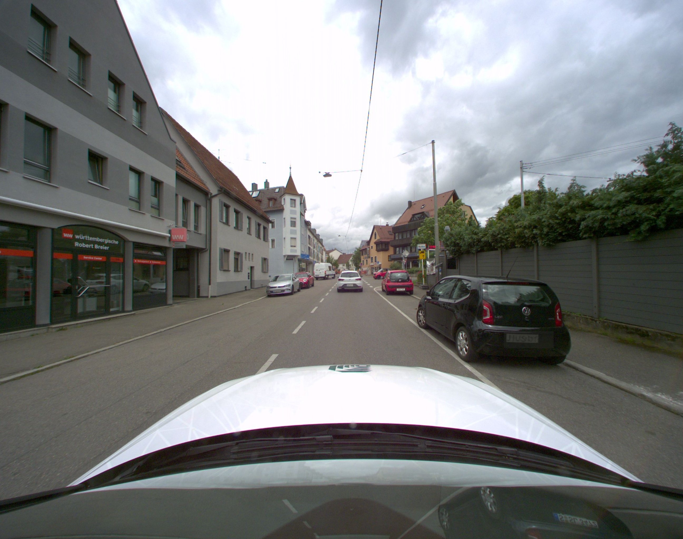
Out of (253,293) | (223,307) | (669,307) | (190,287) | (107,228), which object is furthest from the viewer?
(253,293)

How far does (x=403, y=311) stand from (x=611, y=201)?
605 centimetres

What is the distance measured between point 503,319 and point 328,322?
182 inches

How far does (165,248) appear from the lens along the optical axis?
1191 centimetres

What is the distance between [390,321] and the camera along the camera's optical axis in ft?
24.5

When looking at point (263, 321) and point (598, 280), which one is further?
point (263, 321)

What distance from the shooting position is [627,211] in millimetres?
4889

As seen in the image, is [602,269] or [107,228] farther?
[107,228]

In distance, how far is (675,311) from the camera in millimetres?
4454

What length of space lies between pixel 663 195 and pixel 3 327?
14382mm

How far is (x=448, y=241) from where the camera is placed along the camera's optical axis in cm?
1310

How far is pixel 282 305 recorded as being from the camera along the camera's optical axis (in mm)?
11596

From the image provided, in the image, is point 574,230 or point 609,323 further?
point 574,230

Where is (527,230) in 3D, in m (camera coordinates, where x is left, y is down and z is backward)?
(-5.43, -1.09, -7.65)

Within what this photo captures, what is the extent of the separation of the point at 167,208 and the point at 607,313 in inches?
623

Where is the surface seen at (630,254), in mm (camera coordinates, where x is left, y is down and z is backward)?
(-5731, -269, -5154)

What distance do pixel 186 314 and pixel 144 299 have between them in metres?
2.28

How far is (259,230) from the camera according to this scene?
79.8 ft

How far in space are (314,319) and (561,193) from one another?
7.73 meters

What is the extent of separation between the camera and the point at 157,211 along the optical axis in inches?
455

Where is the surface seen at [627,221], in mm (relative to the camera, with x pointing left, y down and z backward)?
(-5586, -918, -5069)

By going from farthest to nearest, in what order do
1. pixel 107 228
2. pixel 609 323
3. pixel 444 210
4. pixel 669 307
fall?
1. pixel 444 210
2. pixel 107 228
3. pixel 609 323
4. pixel 669 307

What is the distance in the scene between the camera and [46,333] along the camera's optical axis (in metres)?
6.95
